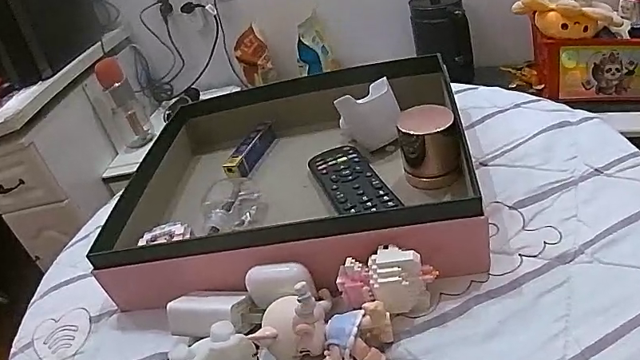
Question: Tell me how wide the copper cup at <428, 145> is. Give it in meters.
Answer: approximately 0.045 meters

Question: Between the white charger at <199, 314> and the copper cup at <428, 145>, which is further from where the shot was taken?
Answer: the copper cup

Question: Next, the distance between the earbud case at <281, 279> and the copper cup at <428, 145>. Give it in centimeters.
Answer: approximately 14.7 centimeters

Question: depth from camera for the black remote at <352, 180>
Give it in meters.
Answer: approximately 0.383 meters

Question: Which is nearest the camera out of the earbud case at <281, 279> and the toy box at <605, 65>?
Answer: the earbud case

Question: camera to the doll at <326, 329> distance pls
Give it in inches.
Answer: approximately 11.1 inches

